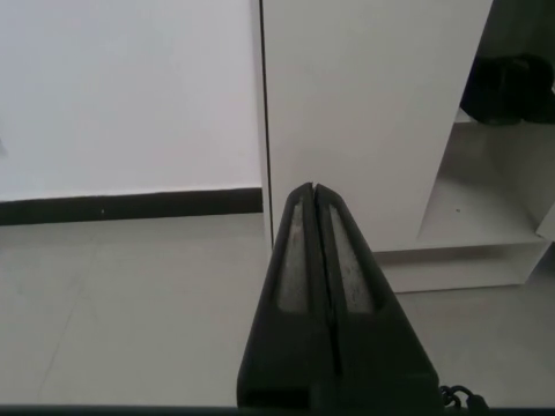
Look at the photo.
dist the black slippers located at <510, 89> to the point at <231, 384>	56.9 cm
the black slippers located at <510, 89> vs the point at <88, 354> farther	The point at <88, 354>
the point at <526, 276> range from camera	63.0 cm
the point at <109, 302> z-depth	66.1 cm
